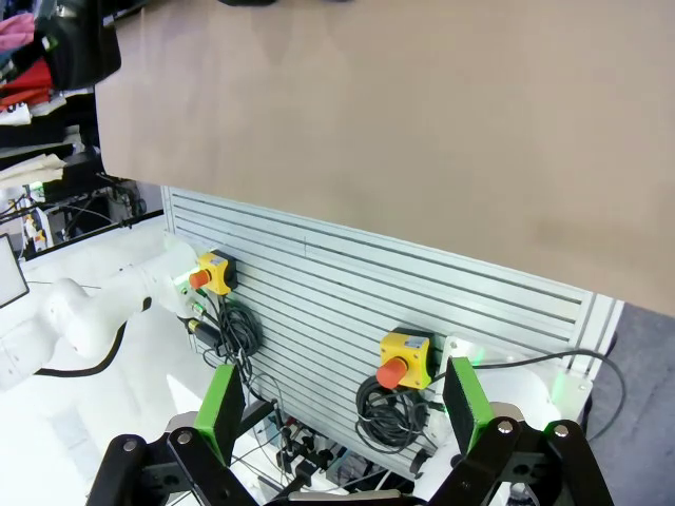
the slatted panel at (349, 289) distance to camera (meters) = 0.68
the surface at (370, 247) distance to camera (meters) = 0.62
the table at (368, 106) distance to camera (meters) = 0.38
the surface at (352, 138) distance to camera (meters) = 0.41
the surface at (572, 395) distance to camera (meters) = 0.46
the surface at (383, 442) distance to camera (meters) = 0.71
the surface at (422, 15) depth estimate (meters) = 0.31
